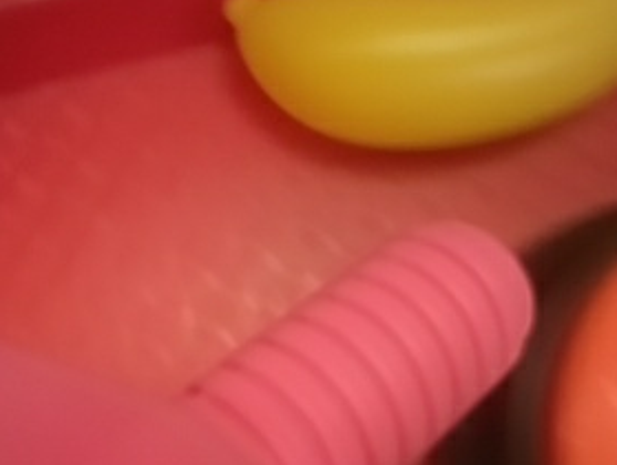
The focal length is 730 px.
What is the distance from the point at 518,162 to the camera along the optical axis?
146 mm

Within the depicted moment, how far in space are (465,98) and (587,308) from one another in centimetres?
4.2

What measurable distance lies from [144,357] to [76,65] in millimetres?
56

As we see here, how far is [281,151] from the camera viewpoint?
0.14 metres

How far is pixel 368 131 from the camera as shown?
0.13m

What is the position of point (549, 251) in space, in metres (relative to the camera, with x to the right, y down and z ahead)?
(0.046, 0.003, 0.142)

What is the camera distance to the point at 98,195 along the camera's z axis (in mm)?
133

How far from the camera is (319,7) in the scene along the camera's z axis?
12.8 centimetres

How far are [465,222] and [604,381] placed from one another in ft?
0.16

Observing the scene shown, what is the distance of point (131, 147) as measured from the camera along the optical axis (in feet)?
0.45

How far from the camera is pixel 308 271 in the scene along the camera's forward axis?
5.31 inches

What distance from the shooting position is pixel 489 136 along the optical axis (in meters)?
0.14

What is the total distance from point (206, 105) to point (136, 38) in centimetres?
1.7

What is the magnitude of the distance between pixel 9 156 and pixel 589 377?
0.343ft

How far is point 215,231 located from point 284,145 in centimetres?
2.1

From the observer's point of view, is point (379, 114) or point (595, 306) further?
point (379, 114)

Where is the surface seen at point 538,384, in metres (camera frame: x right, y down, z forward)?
(0.033, 0.021, 0.105)

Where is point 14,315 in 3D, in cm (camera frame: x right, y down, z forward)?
(-5.2, 1.4, 12.6)

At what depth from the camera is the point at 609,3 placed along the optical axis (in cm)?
13.2
